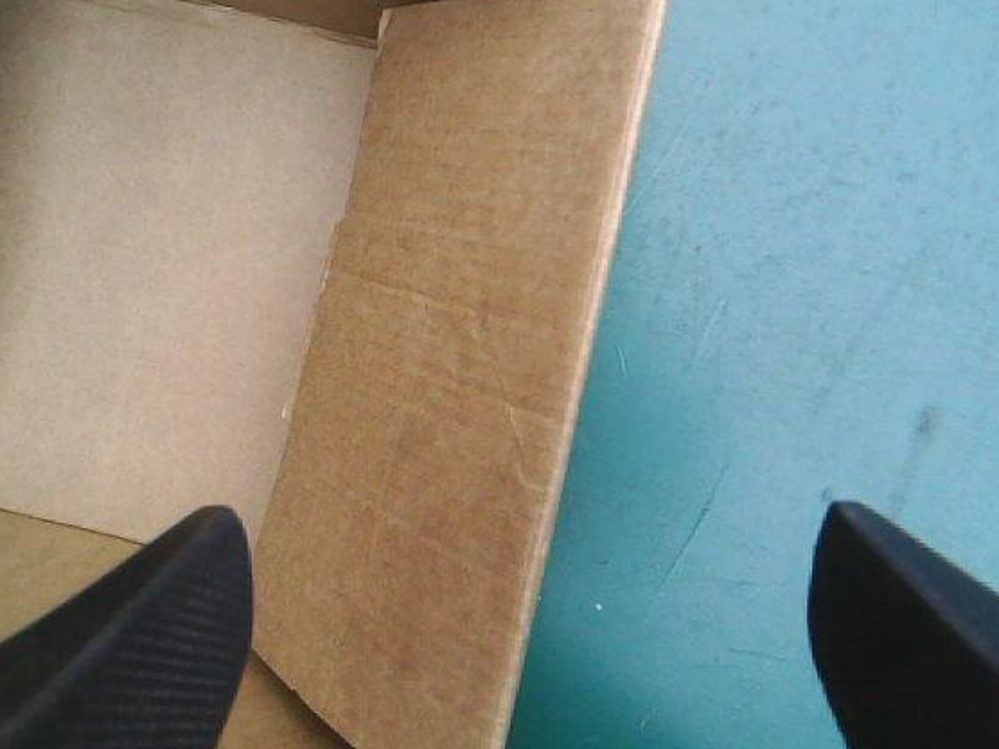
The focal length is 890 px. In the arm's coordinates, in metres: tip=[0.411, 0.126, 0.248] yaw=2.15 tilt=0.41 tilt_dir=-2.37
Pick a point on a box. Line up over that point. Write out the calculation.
Box: at (169, 343)
Going straight down, the gripper lands at: (538, 519)
Error right in the picture: about -0.128 m
Error up in the picture: about 0.033 m
Picture right, in the arm's axes = (cos(yaw), sin(yaw)) = (cos(2.15), sin(2.15)) = (-0.547, 0.837)
Picture up, in the arm's axes = (-sin(yaw), cos(yaw)) = (-0.837, -0.547)
Move = error right * picture right + error up * picture up = -0.128 * (-0.547, 0.837) + 0.033 * (-0.837, -0.547) = (0.042, -0.125) m
New position = tip + move = (0.411, 0.126) + (0.042, -0.125) = (0.453, 0.001) m
Distance to move = sqrt(0.042^2 + (-0.125)^2) = 0.132 m
Already lined up (within 0.02 m)? 0.132 >= 0.02, so no
